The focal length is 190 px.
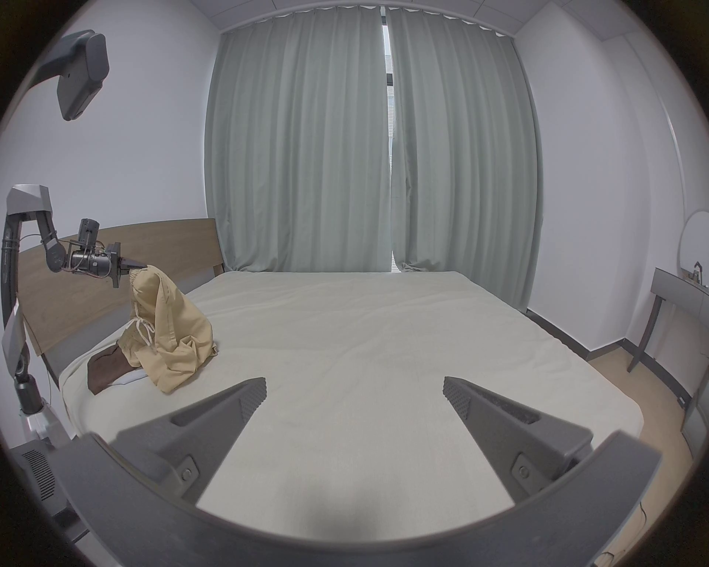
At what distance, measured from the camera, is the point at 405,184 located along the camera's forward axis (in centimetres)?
124.2

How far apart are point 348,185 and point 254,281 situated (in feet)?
3.105

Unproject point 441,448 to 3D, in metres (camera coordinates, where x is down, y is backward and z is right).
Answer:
(0.291, -0.254, 0.155)

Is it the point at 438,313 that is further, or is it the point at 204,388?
the point at 438,313

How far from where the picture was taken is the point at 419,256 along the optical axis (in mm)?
1399

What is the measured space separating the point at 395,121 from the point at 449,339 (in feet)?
4.753

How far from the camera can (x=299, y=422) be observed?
32.7cm

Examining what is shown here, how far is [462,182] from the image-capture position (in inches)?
47.78

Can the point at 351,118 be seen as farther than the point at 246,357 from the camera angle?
Yes

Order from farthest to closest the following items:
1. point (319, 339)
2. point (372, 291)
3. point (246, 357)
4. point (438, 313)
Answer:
point (372, 291) → point (438, 313) → point (319, 339) → point (246, 357)

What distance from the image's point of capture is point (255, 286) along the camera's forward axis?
1148mm

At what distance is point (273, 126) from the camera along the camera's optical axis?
1.138 m

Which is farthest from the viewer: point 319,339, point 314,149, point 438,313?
point 314,149

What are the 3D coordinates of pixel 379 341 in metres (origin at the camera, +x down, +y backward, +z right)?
(0.185, -0.598, 0.081)

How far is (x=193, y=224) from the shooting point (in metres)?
1.121

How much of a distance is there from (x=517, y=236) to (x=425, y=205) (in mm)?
862

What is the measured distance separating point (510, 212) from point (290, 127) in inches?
72.24

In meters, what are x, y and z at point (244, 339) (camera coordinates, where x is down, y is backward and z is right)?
(0.192, -0.600, -0.382)

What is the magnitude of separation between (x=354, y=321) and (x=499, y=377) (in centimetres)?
51.4

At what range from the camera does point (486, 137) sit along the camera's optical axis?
1.052 m

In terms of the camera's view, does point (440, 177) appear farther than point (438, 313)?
Yes

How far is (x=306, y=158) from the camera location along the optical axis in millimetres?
1222

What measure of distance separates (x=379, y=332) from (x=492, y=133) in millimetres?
1715
